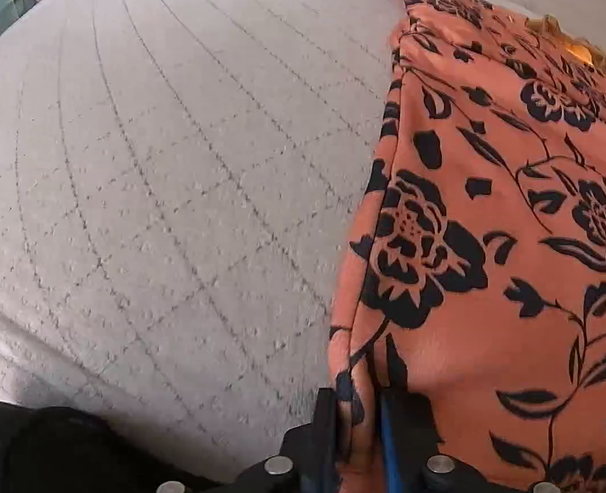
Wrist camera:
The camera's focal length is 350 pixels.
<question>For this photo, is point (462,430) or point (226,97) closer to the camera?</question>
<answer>It looks like point (462,430) is nearer.</answer>
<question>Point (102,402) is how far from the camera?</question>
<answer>It's roughly 9.3cm from the lens.</answer>
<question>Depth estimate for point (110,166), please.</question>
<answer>Close to 13.1cm.</answer>
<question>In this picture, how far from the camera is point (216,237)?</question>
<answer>Around 12.2cm.</answer>
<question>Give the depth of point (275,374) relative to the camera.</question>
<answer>Depth: 10.3cm.</answer>
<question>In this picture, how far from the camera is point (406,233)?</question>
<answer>Roughly 12.3cm from the viewpoint.</answer>
